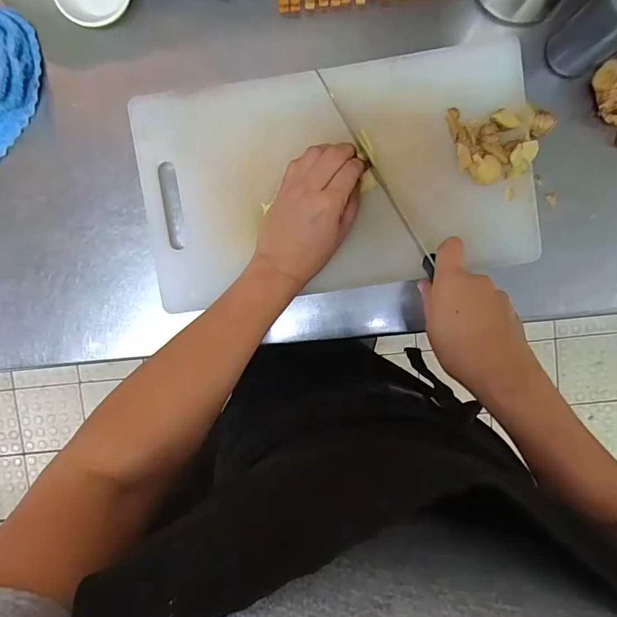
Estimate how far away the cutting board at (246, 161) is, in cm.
41.6
